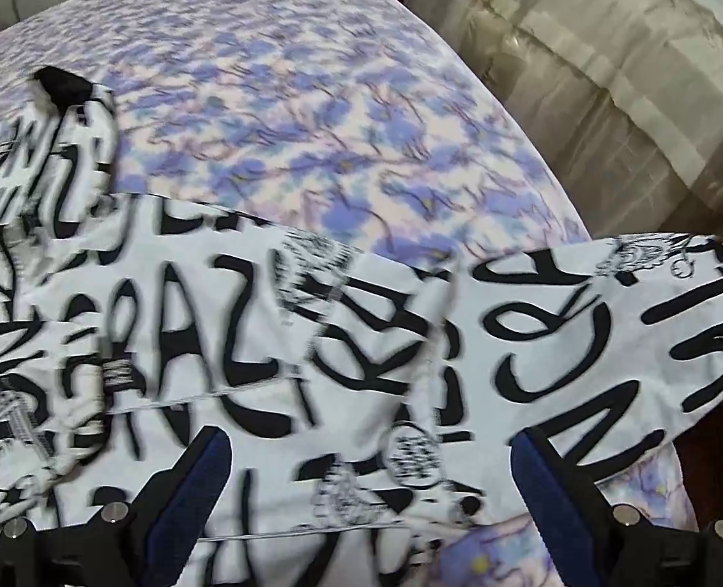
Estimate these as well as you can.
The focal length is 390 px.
Prompt: Does the spot at (244,329) or the purple-patterned bed at (292,105) sit farther from the camera?
Response: the purple-patterned bed at (292,105)

Prompt: Find how much deeper the spot at (451,3) is than the white black-lettered jacket at (216,354) in this image.
Response: roughly 0.839m

Prompt: is the spot at (372,440) closer than 0.34m to the camera
Response: yes

Prompt: What is the depth value of the spot at (100,213)?
Response: roughly 0.307m

